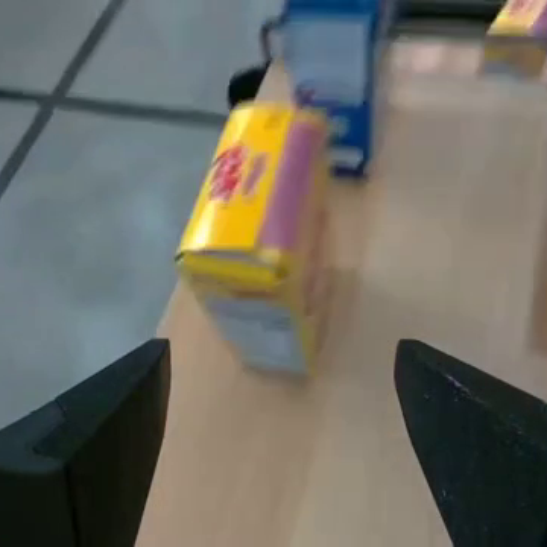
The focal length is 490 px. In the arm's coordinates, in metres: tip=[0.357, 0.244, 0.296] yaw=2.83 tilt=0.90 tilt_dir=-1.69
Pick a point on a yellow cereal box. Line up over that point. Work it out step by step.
Yellow cereal box: pixel (526, 25)
Spot straight below the gripper: (341, 471)
Error right in the image ≈ 0.171 m
Error up in the image ≈ 0.318 m
Image right, in the arm's axes = (cos(yaw), sin(yaw)) = (cos(2.83), sin(2.83)) = (-0.952, 0.307)
Image up, in the arm's axes = (-sin(yaw), cos(yaw)) = (-0.307, -0.952)
Move = error right · image right + error up · image up = 0.171 · (-0.952, 0.307) + 0.318 · (-0.307, -0.952) = (-0.260, -0.250) m
Goal = tip + move = (0.357, 0.244) + (-0.260, -0.250) = (0.097, -0.006) m
Distance to move = √((-0.260)² + (-0.250)²) = 0.361 m
Lined up before moving (within 0.02 m)? 0.361 ≥ 0.02, so no
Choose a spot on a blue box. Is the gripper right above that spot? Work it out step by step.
Blue box: pixel (335, 29)
Spot straight below the gripper: (341, 471)
Error right in the image ≈ 0.022 m
Error up in the image ≈ 0.170 m
Image right, in the arm's axes = (cos(yaw), sin(yaw)) = (cos(2.83), sin(2.83)) = (-0.952, 0.307)
Image up, in the arm's axes = (-sin(yaw), cos(yaw)) = (-0.307, -0.952)
Move = error right · image right + error up · image up = 0.022 · (-0.952, 0.307) + 0.170 · (-0.307, -0.952) = (-0.073, -0.155) m
Goal = tip + move = (0.357, 0.244) + (-0.073, -0.155) = (0.284, 0.089) m
Distance to move = √((-0.073)² + (-0.155)²) = 0.171 m
Lined up (within 0.02 m)? 0.171 ≥ 0.02, so no
